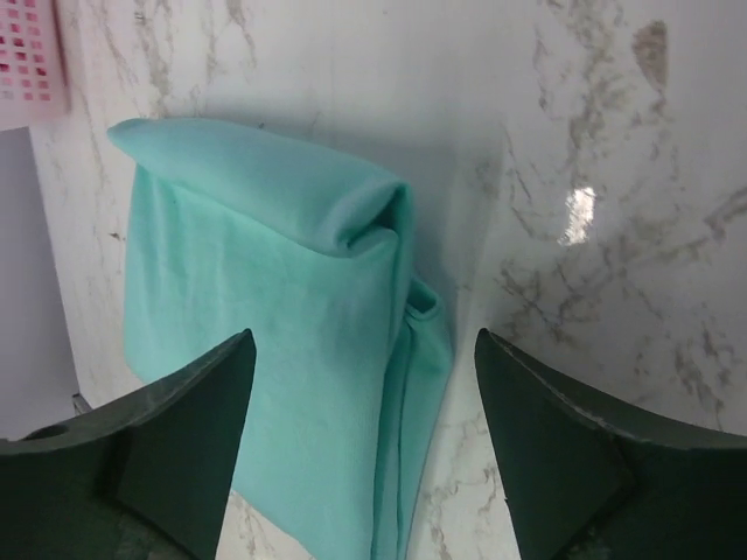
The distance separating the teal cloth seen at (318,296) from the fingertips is 2.8 centimetres.
